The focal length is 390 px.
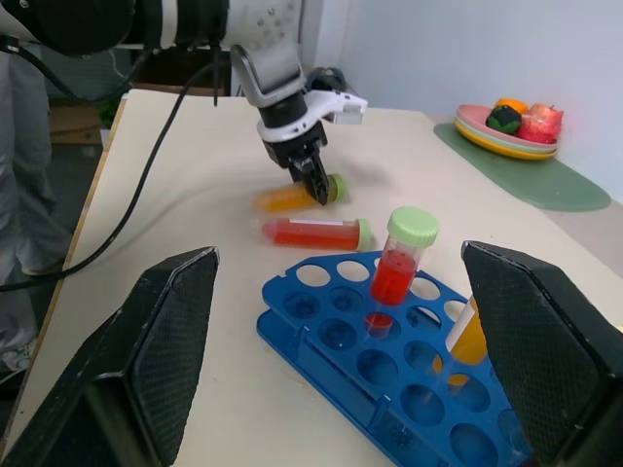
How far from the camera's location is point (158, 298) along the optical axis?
0.226ft

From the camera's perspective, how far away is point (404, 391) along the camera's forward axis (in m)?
0.240

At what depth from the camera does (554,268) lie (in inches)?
2.92

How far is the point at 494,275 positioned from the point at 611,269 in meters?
0.502

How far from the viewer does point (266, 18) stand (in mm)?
309

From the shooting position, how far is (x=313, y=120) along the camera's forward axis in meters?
0.384

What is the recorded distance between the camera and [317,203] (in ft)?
1.521

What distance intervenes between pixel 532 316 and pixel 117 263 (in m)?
0.348

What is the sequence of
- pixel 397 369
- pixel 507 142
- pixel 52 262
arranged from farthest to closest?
pixel 52 262, pixel 507 142, pixel 397 369

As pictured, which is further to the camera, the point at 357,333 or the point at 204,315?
the point at 357,333

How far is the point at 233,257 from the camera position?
0.377 metres

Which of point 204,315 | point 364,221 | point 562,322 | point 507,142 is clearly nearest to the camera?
point 562,322

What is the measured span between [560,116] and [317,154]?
0.525m

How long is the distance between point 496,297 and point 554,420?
0.086 feet

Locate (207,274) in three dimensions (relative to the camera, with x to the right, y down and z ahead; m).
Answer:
(-0.024, 0.010, 0.093)

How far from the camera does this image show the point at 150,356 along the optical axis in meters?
0.062

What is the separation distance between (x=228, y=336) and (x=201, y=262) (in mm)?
230

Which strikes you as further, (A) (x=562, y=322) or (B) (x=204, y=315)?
(B) (x=204, y=315)

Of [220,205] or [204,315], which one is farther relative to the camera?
[220,205]

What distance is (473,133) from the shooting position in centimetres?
67.8

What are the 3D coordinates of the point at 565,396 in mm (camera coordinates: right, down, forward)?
(44, 27, 63)

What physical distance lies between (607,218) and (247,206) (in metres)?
0.534

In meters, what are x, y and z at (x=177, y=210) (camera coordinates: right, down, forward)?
(-0.140, -0.025, 0.421)
